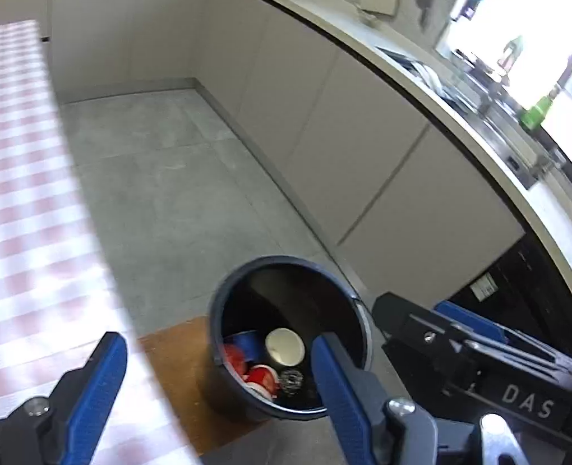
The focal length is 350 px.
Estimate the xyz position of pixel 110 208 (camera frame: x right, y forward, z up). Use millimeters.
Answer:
(-697, 1239, 104)

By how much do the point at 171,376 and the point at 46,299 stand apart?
0.474 metres

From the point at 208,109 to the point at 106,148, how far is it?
70.8cm

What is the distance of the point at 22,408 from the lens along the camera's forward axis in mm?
57

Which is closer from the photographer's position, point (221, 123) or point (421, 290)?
point (421, 290)

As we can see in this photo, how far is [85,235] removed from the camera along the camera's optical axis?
19.8 cm

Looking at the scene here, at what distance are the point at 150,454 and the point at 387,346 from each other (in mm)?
1319

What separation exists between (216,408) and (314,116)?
1.141m

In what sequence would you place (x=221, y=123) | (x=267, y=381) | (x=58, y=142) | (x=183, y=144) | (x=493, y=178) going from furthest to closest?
(x=221, y=123) > (x=183, y=144) > (x=493, y=178) > (x=267, y=381) > (x=58, y=142)

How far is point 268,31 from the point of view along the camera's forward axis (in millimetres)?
1354

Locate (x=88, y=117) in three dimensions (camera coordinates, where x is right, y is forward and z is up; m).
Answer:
(-1.005, 1.514, 0.629)

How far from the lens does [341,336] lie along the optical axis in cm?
52.7

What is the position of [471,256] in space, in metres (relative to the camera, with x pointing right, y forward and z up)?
(0.604, 0.985, -0.065)

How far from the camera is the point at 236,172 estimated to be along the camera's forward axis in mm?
1655

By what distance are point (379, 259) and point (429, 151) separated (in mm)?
470

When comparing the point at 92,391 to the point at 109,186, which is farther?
the point at 109,186

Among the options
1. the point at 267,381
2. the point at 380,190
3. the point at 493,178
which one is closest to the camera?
the point at 267,381

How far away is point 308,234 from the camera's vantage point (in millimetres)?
1570

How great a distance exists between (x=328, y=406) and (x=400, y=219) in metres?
1.152

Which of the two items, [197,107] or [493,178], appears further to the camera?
[197,107]

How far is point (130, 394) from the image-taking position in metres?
0.152

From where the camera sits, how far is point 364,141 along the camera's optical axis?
1193 millimetres

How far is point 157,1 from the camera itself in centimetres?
138.1
